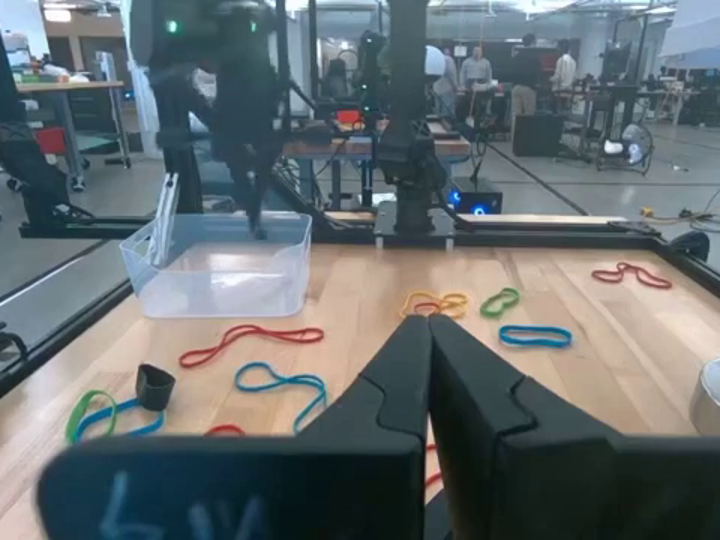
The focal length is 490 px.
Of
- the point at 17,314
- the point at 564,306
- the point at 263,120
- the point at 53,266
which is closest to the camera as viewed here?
the point at 263,120

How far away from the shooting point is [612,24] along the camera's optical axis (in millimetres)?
3968

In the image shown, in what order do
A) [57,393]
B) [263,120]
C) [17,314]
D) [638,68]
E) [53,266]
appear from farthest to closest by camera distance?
[638,68] > [53,266] > [17,314] > [263,120] > [57,393]

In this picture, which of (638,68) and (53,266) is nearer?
(53,266)

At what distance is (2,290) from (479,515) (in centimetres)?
316.6

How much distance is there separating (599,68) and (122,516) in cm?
485.0

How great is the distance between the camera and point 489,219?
83.1cm

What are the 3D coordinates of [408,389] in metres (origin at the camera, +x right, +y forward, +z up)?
(0.007, 0.072, -0.018)

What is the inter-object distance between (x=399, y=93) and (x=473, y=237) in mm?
244

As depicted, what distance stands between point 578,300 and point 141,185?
151.92 inches

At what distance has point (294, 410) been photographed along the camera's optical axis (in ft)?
1.261

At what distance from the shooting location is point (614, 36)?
13.034 feet

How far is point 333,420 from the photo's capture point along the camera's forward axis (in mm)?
63

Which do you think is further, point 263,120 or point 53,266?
point 53,266

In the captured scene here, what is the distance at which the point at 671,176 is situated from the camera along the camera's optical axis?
149.68 inches

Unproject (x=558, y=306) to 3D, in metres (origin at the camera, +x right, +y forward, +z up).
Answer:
(0.231, 0.556, -0.042)

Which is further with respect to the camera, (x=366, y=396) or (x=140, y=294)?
(x=140, y=294)

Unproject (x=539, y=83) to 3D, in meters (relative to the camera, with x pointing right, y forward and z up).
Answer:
(1.545, 4.119, 1.606)

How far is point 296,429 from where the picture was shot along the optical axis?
363 millimetres

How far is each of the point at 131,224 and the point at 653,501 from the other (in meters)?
0.886

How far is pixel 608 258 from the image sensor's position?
703mm

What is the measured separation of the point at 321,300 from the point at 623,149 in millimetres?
4310

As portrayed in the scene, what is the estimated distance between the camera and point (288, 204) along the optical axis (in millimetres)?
746
